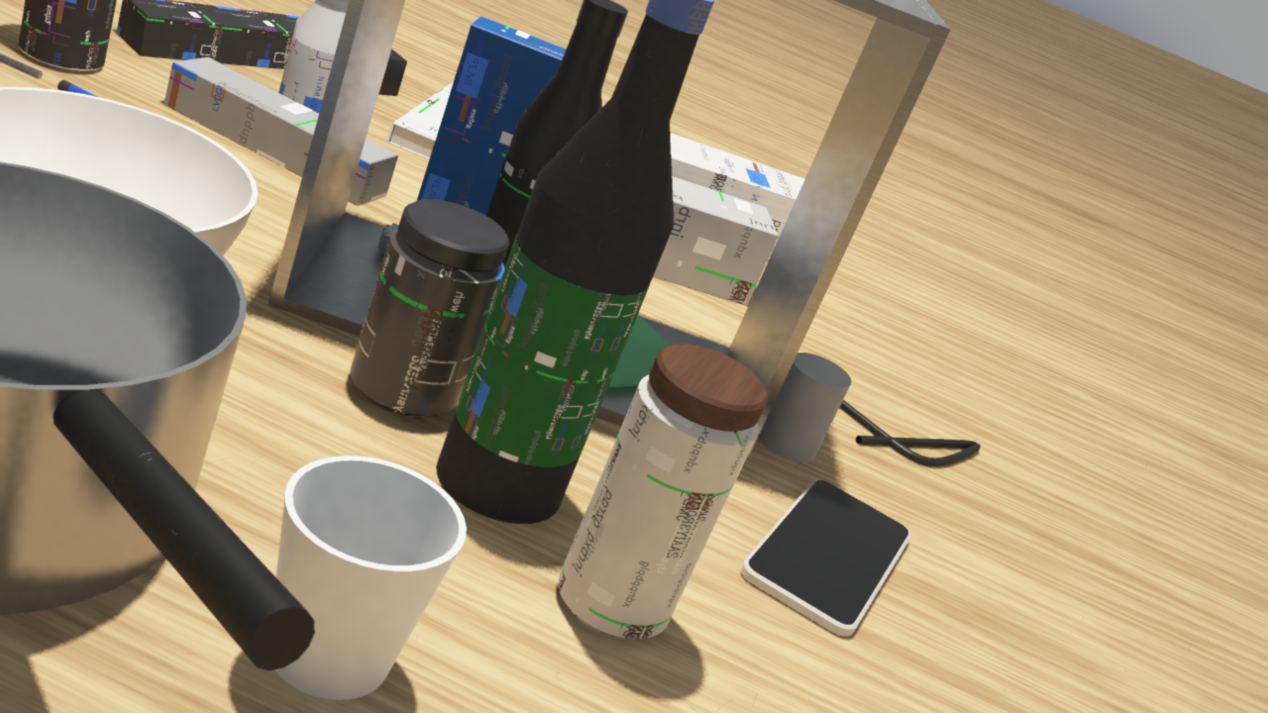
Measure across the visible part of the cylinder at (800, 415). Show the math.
Real size ≈ 7.6 cm
Edge pixels: (780, 456), (829, 359)
Size in the image = √((829 - 780)² + (456 - 359)²) = 109 px
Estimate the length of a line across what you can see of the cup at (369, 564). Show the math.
Real size ≈ 10.4 cm
Edge pixels: (354, 698), (381, 459)
Size in the image = √((381 - 354)² + (698 - 459)²) = 241 px
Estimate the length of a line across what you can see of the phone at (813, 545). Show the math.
Real size ≈ 7.3 cm
Edge pixels: (776, 523), (879, 586)
Size in the image = √((879 - 776)² + (586 - 523)²) = 121 px
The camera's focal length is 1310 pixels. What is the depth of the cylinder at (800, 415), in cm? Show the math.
Distance from the camera = focal length × real size / size in the image = 1310 × 7.6 / 109 = 91.3 cm
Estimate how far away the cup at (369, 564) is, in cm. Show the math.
Distance from the camera = focal length × real size / size in the image = 1310 × 10.4 / 241 = 56.5 cm
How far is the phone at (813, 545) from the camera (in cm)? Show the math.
Distance from the camera = focal length × real size / size in the image = 1310 × 7.3 / 121 = 79.0 cm
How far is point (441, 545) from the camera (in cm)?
58.0
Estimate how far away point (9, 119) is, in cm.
81.2
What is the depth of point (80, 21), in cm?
103.8
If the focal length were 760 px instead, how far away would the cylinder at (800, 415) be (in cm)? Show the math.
Distance from the camera = focal length × real size / size in the image = 760 × 7.6 / 109 = 53.0 cm
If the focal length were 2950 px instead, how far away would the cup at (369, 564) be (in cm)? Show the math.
Distance from the camera = focal length × real size / size in the image = 2950 × 10.4 / 241 = 127.3 cm
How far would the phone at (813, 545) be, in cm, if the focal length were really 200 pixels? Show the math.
Distance from the camera = focal length × real size / size in the image = 200 × 7.3 / 121 = 12.1 cm
